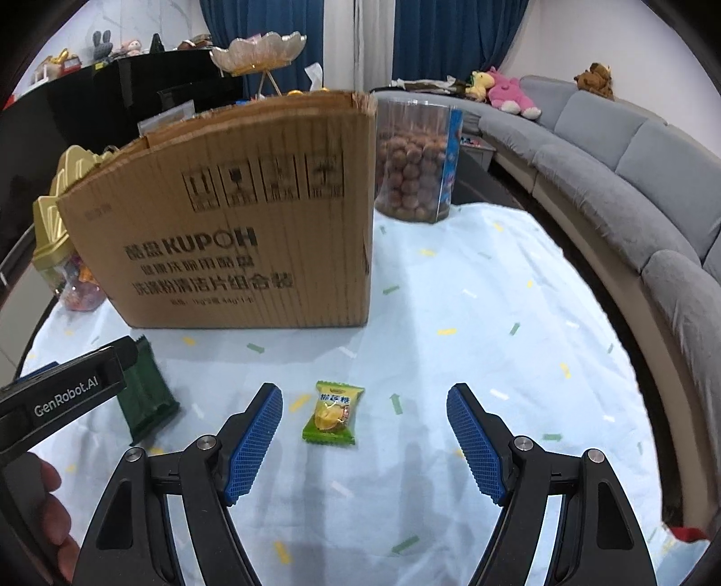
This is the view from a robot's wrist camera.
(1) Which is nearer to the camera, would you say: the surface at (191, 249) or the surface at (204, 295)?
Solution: the surface at (191, 249)
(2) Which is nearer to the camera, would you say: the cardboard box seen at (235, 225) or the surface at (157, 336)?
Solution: the cardboard box seen at (235, 225)
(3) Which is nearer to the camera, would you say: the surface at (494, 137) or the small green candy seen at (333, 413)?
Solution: the small green candy seen at (333, 413)
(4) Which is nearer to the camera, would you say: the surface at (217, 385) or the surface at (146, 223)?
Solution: the surface at (146, 223)
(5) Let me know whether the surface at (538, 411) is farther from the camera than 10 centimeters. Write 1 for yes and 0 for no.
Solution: 1
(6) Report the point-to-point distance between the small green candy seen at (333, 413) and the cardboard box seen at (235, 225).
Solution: 11.8 centimeters
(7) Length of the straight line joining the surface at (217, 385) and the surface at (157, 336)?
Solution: 8.9 centimeters
